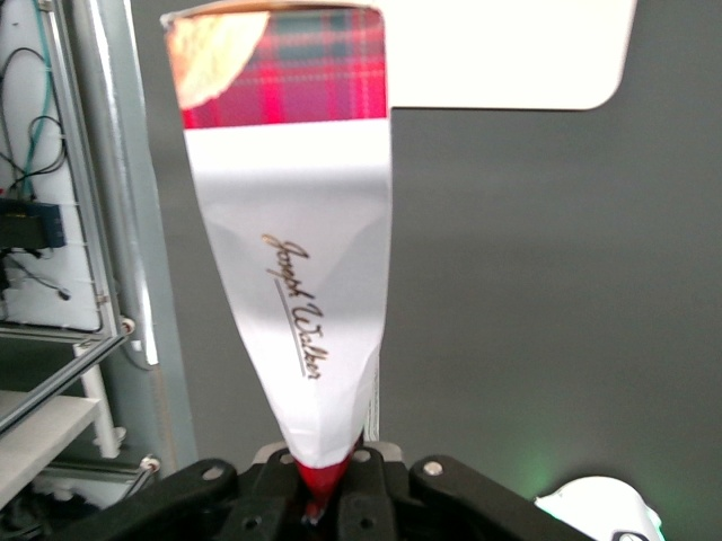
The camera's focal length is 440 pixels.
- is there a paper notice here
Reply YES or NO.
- NO
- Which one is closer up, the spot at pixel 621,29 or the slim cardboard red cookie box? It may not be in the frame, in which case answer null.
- The closer one is the slim cardboard red cookie box.
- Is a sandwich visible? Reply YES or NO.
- NO
